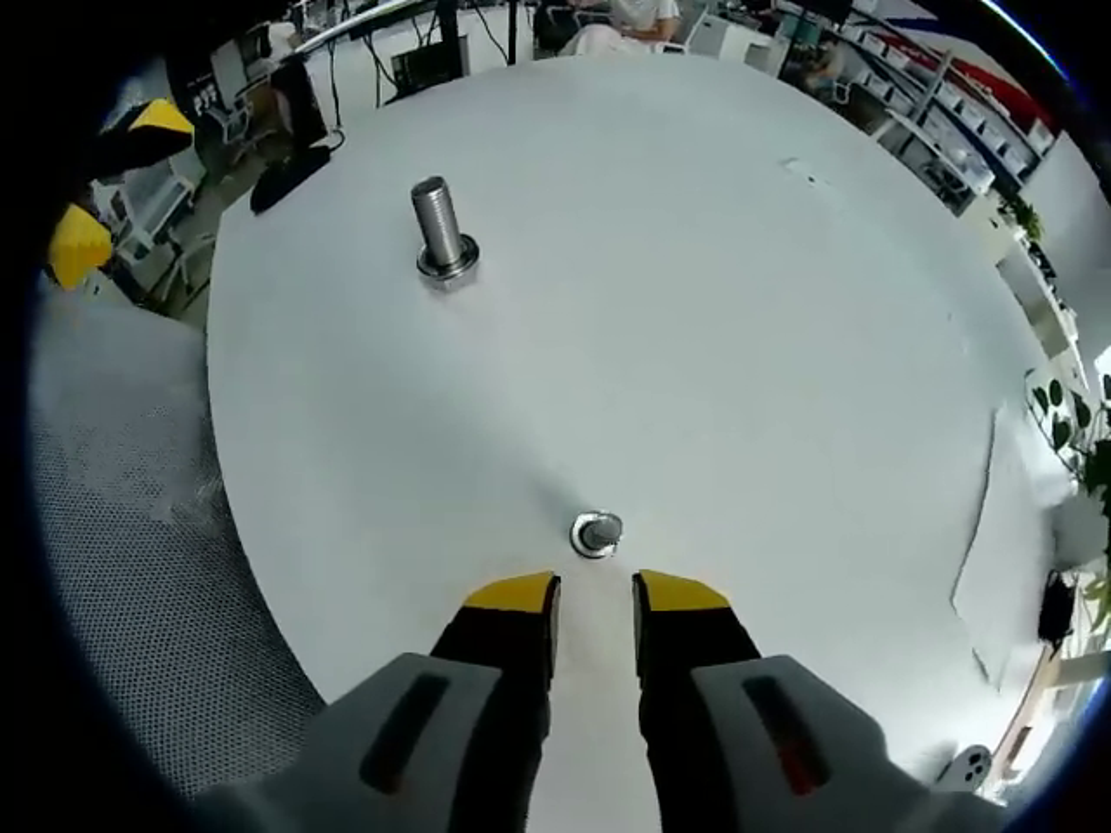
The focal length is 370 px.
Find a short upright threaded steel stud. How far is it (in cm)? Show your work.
Location: (598, 533)
Edge pixels: (570, 536), (622, 536)
Size in pixels = 622 - 570 = 52 px
Real size ≈ 2.3 cm
Distance = focal length × real size / size in pixels = 370 × 2.3 / 52 = 16.4 cm
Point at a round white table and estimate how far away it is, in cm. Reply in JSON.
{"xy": [729, 313], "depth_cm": 20.6}
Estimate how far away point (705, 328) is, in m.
0.200
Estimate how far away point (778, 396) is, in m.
0.187
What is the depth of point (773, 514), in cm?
16.3
